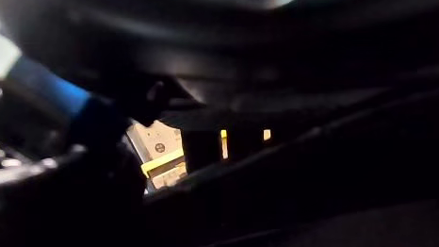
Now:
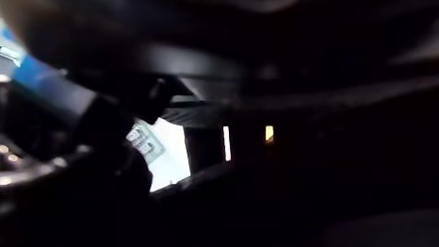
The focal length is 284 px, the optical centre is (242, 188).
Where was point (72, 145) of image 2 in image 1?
on the gripper
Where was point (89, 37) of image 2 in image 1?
on the gripper
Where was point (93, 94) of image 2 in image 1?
on the gripper
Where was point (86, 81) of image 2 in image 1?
on the gripper
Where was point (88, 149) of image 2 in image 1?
on the gripper
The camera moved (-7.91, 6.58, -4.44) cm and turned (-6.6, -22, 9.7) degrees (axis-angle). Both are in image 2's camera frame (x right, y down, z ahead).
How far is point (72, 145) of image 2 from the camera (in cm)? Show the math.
Match in image 1: it moves with the camera, so can't triangulate
Estimated depth ≈ 5.2 cm
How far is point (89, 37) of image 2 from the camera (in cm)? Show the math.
Match in image 1: it moves with the camera, so can't triangulate
Estimated depth ≈ 4.8 cm
